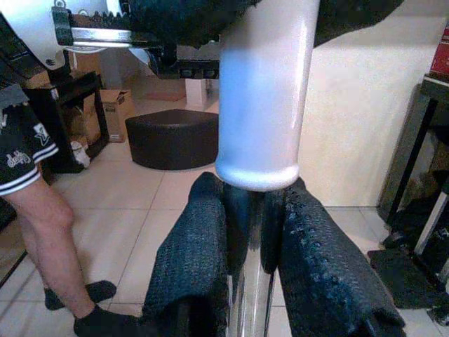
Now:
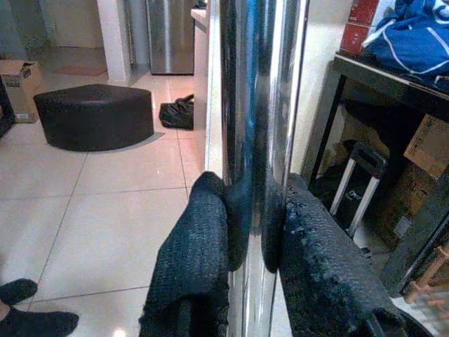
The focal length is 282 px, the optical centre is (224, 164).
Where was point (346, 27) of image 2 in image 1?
[438, 47]
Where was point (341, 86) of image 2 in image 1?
[430, 110]
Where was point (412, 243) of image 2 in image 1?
out of view
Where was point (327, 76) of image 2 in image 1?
[414, 100]
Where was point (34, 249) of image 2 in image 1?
[115, 255]
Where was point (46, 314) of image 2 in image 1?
[122, 317]
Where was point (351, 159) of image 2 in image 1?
[442, 193]
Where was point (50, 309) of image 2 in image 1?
[125, 312]
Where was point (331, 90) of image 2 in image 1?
[417, 115]
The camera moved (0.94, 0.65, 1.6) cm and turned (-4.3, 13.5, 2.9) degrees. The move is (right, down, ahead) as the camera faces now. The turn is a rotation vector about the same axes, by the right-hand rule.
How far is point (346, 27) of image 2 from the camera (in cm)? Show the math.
In image 1: (438, 47)
Lens distortion: small
With the camera's turn undone = (438, 47) rotated by (4.3, -13.5, -2.9) degrees = (347, 31)
Parallax in y = 31 - 27 = 4 px, too small to triangulate
Depth ≈ 108.8 cm
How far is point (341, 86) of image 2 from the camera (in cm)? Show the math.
In image 1: (430, 110)
Lens distortion: small
With the camera's turn undone = (430, 110) rotated by (4.3, -13.5, -2.9) degrees = (341, 88)
Parallax in y = 88 - 86 = 2 px, too small to triangulate
Depth ≈ 112.2 cm
